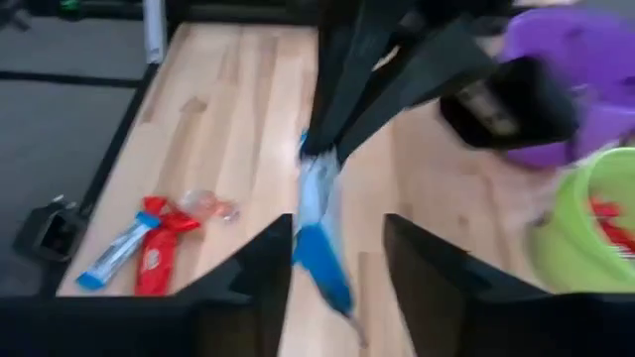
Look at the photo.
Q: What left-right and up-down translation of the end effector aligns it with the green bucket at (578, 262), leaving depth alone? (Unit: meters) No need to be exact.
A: 0.22 m to the right and 0.11 m down, roughly.
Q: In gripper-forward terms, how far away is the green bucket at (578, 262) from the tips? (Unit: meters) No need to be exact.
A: About 0.14 m.
